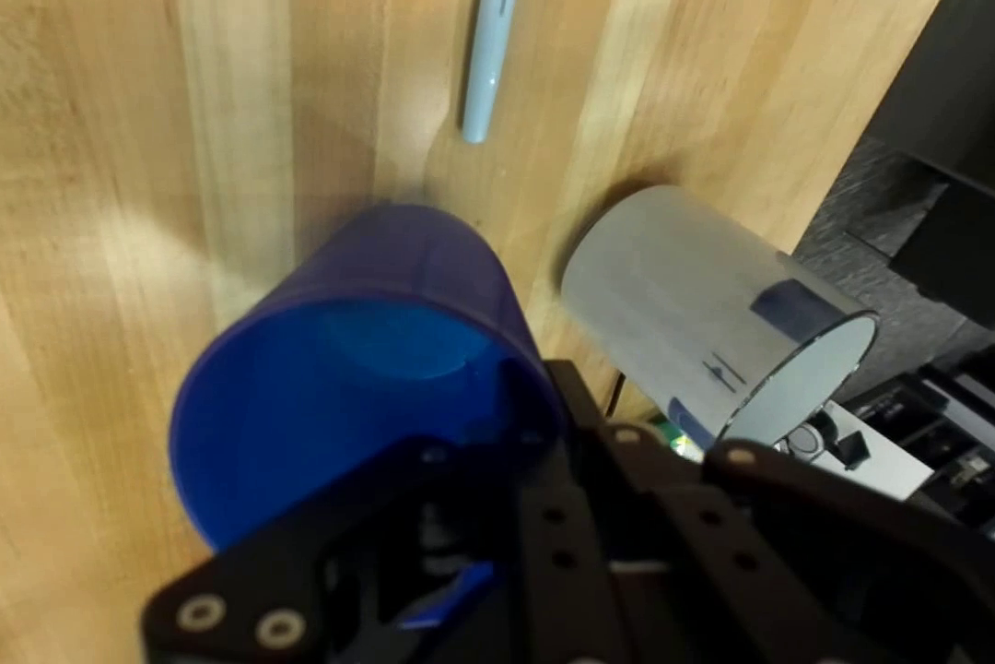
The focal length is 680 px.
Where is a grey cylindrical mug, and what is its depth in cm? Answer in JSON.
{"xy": [681, 300], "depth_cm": 23.4}
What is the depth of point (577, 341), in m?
0.331
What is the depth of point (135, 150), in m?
0.166
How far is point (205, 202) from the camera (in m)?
0.183
